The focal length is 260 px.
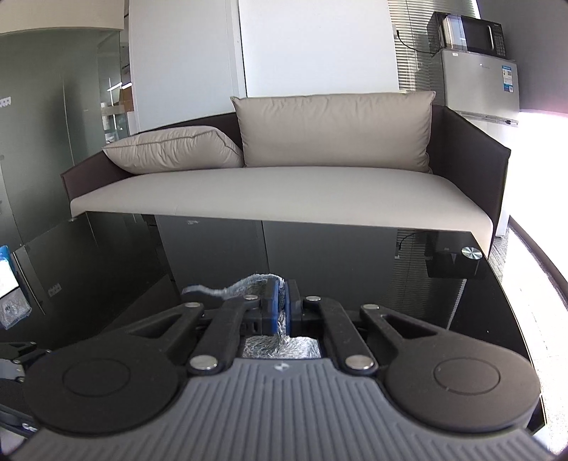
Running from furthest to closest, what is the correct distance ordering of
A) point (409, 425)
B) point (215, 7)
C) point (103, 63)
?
point (103, 63)
point (215, 7)
point (409, 425)

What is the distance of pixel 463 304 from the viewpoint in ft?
0.863

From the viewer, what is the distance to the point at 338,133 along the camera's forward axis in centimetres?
111.4

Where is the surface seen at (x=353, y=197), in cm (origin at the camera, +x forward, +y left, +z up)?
(76.6, -21.2, 8.1)

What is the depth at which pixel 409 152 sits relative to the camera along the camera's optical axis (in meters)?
1.063

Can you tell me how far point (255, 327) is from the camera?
0.096m

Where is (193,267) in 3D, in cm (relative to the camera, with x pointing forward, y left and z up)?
(41.5, 14.6, -7.1)

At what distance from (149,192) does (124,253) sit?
642mm

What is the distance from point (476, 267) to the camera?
324 millimetres

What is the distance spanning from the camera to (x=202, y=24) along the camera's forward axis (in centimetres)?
137.7

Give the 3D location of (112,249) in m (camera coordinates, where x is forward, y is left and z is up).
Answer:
(0.511, 0.387, -0.057)

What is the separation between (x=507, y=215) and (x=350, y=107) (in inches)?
45.33

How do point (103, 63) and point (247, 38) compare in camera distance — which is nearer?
point (247, 38)

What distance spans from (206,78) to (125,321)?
5.562ft

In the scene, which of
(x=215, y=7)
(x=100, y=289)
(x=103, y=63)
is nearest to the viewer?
(x=100, y=289)

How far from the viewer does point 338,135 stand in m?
1.117

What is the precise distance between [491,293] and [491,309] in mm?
37

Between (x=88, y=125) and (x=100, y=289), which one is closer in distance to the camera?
(x=100, y=289)

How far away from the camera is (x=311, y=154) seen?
1.197 metres

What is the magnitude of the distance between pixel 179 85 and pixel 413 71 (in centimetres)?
168.9

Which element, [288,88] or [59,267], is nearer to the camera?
[59,267]

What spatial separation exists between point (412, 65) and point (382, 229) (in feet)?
5.490

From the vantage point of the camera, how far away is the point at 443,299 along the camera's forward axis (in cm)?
28.1
